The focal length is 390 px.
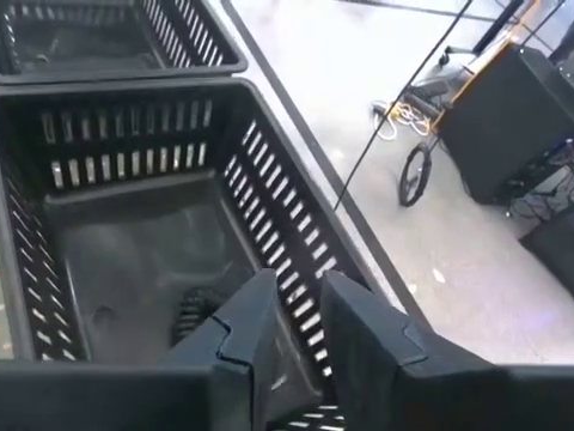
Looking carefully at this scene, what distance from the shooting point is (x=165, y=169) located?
197mm

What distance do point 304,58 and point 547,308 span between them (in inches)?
70.60

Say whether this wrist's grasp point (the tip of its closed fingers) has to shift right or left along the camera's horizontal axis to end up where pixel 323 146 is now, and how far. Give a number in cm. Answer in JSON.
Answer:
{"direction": "right", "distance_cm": 16.6}

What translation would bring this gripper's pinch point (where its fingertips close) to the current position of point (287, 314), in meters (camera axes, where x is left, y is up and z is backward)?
(0.005, -0.023, -0.059)

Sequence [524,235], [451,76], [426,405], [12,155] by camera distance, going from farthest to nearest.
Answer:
[451,76]
[524,235]
[12,155]
[426,405]

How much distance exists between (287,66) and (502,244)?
1458mm

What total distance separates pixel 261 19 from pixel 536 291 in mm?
2099

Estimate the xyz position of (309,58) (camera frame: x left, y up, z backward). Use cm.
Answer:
(-12.7, 92.8, -230.0)

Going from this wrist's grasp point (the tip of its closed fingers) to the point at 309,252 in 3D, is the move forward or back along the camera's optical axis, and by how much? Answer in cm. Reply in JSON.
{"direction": "forward", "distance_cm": 5.1}

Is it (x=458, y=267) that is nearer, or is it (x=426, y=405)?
(x=426, y=405)

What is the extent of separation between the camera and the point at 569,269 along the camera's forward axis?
191.8 centimetres

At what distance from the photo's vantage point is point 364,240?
1.619 metres

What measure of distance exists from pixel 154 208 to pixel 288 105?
6.091 ft

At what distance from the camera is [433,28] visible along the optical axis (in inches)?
130.49

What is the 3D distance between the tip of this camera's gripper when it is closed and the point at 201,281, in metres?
0.081

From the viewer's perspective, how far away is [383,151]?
202.7 cm

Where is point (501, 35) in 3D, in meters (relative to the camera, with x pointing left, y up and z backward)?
(-1.576, 1.324, -2.918)

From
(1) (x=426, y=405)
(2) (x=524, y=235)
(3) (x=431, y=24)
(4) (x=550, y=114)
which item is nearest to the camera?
(1) (x=426, y=405)

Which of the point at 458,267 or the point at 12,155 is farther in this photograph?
the point at 458,267

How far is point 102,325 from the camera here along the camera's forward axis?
0.490 feet

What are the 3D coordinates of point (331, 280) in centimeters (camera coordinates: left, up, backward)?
(-1.1, -1.7, -9.9)

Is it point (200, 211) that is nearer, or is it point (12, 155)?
point (12, 155)

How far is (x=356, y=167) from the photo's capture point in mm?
1840

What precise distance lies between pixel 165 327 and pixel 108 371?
135 millimetres

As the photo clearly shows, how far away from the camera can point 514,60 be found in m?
1.840

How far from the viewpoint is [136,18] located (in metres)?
0.281

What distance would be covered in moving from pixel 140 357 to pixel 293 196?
9.2cm
